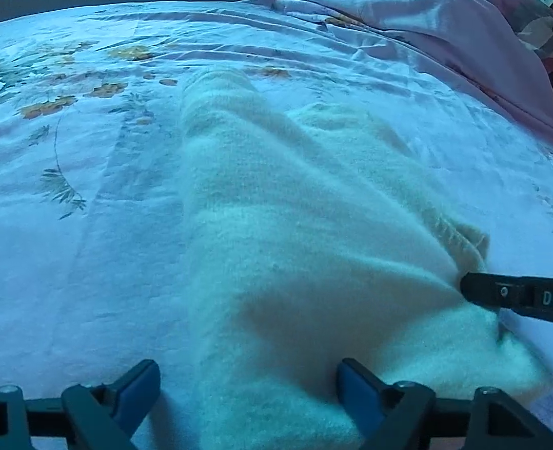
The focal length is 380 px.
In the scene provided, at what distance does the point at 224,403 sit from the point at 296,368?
30 millimetres

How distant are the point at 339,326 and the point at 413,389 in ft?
0.198

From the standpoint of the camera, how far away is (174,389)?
143 mm

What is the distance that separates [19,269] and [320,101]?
340 mm

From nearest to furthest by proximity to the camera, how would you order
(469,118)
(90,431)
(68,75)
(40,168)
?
(90,431) → (40,168) → (68,75) → (469,118)

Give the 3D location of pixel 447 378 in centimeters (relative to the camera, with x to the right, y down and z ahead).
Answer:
(8.1, 6.8, 15.4)

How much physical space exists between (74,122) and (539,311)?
363 millimetres

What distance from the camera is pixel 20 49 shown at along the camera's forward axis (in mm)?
500

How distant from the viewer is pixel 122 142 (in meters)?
0.283

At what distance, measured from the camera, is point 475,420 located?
0.234ft

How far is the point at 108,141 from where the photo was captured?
0.922ft

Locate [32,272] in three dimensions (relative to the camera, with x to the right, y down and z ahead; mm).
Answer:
(-128, 21, 171)

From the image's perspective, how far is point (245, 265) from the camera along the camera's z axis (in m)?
0.151

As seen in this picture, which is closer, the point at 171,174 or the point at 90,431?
the point at 90,431

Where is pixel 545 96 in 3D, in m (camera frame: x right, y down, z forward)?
(0.591, -0.303, 0.657)

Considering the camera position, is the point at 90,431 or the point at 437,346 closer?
the point at 90,431

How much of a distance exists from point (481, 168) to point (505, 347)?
26.5 centimetres

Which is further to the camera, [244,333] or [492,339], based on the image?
[492,339]

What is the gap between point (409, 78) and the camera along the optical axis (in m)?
0.582

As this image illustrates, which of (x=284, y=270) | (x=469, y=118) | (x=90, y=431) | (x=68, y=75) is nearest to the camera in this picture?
(x=90, y=431)

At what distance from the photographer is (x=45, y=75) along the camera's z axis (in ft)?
1.279

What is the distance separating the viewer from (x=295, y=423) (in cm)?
11.7

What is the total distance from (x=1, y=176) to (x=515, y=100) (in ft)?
2.766
